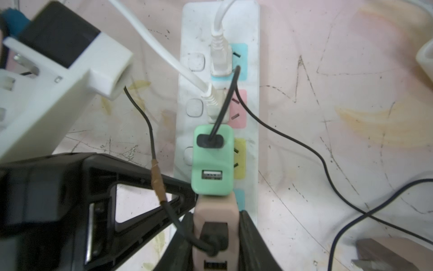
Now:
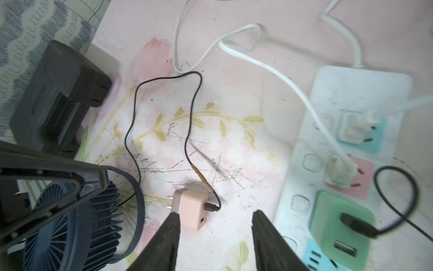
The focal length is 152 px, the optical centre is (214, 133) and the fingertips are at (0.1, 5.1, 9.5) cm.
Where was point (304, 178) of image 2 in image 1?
[191, 127]
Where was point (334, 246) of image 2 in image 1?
[204, 178]
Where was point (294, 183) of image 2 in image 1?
[182, 135]
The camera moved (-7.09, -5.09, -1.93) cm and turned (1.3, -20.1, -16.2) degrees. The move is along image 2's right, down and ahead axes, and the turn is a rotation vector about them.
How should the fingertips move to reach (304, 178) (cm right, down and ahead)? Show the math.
Same point in image 1: (191, 127)
Lens distortion: small
Corrected for the turn = (191, 127) rotated by (-1.3, 20.1, 16.2) degrees = (246, 132)
Parallax in x = 246 - 304 = -58 px
Pixels from centre = 246 - 214 = 32 px
Depth = (focal length * move right - pixels from centre * move ahead) / parallax = (152 * (-7.09) - 32 * (-1.93)) / (-58) = (-1077.68 - (-61.76)) / (-58) = -1015.92 / (-58) = 17.5 cm
Right of the camera: about 10.4 cm
Down from the camera: about 4.9 cm
From the fingertips = (right, down, depth) - fingertips = (10.4, 4.9, 17.5) - (0.1, 5.1, 9.5) = (10.3, -0.2, 8.0) cm
Is that point where the fingertips would close? no
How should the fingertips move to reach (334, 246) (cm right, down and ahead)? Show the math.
Same point in image 1: (204, 178)
Lens distortion: small
Corrected for the turn = (204, 178) rotated by (-1.3, 20.1, 16.2) degrees = (245, 186)
Parallax in x = 245 - 334 = -89 px
Pixels from centre = 245 - 214 = 31 px
Depth = (focal length * move right - pixels from centre * move ahead) / parallax = (152 * (-7.09) - 31 * (-1.93)) / (-89) = (-1077.68 - (-59.83)) / (-89) = -1017.85 / (-89) = 11.4 cm
Right of the camera: about 9.1 cm
Down from the camera: about 7.9 cm
From the fingertips = (right, down, depth) - fingertips = (9.1, 7.9, 11.4) - (0.1, 5.1, 9.5) = (9.0, 2.8, 1.9) cm
Is that point where the fingertips would close? no
